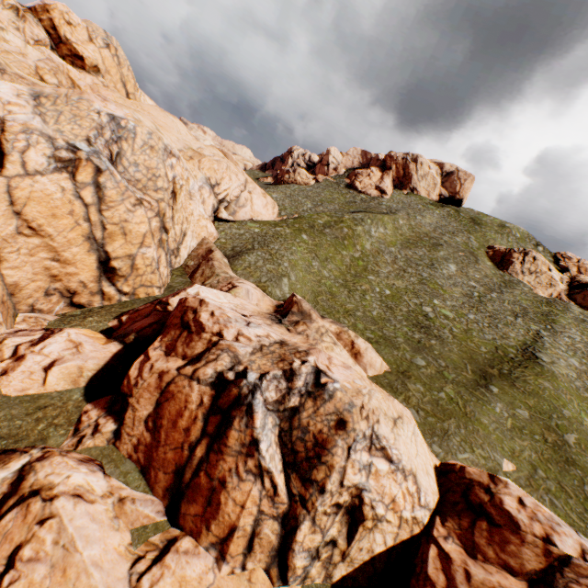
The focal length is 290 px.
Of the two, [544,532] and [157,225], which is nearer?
[544,532]

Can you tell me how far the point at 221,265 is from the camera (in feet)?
105

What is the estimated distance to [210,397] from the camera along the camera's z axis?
14055mm

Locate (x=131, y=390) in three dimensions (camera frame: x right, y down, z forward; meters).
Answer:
(-8.44, 5.00, 15.30)

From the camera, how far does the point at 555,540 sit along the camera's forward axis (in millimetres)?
11609

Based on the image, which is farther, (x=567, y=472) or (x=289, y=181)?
(x=289, y=181)

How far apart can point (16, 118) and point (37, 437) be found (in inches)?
731

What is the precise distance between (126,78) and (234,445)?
52.2 meters

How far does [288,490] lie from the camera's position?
11820mm

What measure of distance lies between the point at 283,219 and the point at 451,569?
48.4 metres

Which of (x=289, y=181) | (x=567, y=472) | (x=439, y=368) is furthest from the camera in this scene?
(x=289, y=181)

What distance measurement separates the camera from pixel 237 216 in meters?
45.8

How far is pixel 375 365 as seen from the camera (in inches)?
1019

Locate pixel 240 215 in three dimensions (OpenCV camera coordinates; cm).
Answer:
(-844, -1233, 4616)

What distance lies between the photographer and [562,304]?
49.3 m

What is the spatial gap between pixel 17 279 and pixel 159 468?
16.3 metres

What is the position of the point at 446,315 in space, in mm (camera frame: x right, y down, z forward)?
(20316, 2885, 39281)

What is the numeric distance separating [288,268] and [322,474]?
86.5 ft

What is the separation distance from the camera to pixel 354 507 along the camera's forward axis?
12156 mm

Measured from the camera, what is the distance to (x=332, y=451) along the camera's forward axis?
12.5 m

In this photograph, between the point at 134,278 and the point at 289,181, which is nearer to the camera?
the point at 134,278

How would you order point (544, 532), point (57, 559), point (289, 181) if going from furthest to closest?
point (289, 181), point (544, 532), point (57, 559)

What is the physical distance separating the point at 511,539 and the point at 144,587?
545 inches
